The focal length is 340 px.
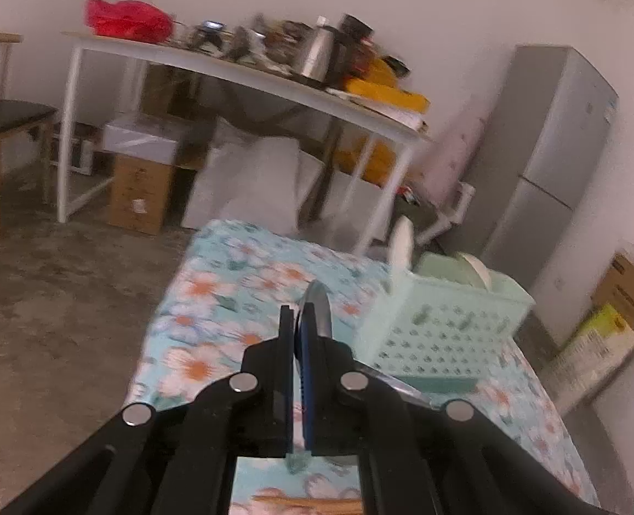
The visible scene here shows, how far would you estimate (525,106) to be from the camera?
5.311ft

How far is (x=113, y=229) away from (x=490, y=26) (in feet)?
8.244

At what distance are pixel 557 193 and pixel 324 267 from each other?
1910mm

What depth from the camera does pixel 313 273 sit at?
48.3 centimetres

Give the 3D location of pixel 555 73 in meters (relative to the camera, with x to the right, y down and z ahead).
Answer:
(1.399, -1.007, 1.349)

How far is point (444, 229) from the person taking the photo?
216.0 cm

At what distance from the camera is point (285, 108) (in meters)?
1.732

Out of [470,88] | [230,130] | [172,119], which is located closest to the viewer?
[172,119]

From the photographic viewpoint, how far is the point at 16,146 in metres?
1.048

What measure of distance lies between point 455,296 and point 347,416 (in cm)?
25.2

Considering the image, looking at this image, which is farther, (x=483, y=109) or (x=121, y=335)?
(x=483, y=109)

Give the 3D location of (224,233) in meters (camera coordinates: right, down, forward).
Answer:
(-0.136, -0.034, 0.483)

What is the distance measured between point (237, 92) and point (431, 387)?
1796 mm

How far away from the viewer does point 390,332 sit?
305 millimetres

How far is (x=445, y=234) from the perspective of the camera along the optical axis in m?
2.254

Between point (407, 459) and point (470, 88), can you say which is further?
point (470, 88)

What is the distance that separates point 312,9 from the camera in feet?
5.443

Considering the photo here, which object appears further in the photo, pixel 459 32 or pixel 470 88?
pixel 470 88

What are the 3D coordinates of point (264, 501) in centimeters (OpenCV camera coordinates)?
(-3.2, 17.1, 18.8)

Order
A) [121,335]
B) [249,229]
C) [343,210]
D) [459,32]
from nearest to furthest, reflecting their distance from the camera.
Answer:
1. [249,229]
2. [121,335]
3. [343,210]
4. [459,32]

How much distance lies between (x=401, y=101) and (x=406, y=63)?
1.318 m

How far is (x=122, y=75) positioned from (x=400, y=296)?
2229 millimetres

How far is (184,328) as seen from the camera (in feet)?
0.997
